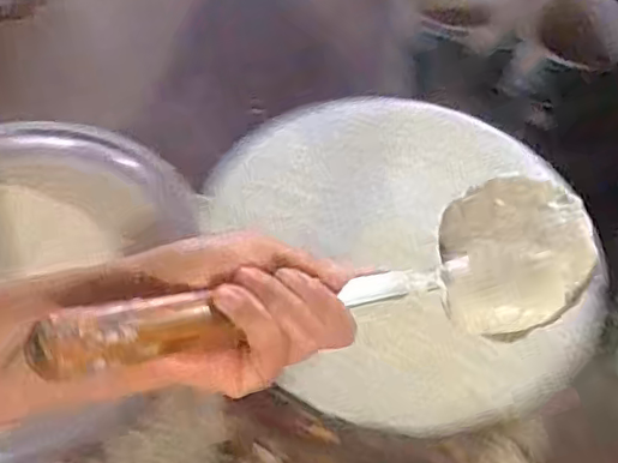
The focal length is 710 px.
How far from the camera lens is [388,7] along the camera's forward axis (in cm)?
209.1

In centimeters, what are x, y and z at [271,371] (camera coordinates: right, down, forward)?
(-1.8, 6.8, 34.5)

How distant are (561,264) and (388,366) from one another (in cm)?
23.5

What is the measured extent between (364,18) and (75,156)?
1.34 meters

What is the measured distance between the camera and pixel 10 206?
1.02 metres

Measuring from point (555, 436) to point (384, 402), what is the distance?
0.36 meters

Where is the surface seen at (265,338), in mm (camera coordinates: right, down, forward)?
(-20, 51, 335)

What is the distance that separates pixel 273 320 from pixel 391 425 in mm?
318

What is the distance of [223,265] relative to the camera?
13.55 inches

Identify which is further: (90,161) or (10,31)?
(10,31)

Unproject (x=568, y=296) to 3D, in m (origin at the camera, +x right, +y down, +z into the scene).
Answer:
(0.164, 0.041, 0.451)

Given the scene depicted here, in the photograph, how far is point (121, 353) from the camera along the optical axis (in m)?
0.29

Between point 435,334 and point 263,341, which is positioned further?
point 435,334

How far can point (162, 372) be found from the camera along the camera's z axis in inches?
13.13

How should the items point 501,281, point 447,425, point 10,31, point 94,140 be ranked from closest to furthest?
1. point 501,281
2. point 447,425
3. point 94,140
4. point 10,31

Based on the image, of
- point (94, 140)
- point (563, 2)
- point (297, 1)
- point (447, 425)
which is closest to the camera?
point (447, 425)

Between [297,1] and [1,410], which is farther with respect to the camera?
[297,1]

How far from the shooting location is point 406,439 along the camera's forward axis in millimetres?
621

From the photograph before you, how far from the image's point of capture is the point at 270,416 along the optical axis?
742 millimetres

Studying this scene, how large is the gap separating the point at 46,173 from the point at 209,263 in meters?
0.75

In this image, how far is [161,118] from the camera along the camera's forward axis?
2255 millimetres

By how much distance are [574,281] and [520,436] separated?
512 millimetres

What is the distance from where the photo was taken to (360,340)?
0.65 m
